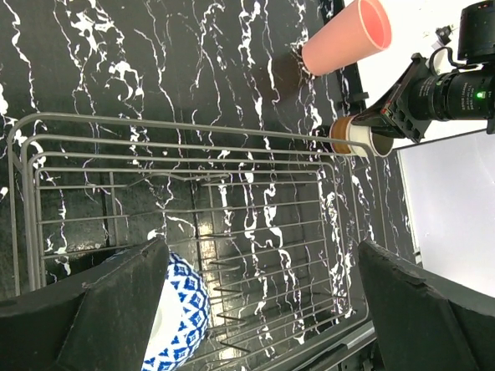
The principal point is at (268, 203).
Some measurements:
Give the coordinates of the pink cup relative to where the fingertips meet when the gripper is closed, in cm, camera axes x right, y down, z forward.
Answer: 12.9, -26.3, 31.5
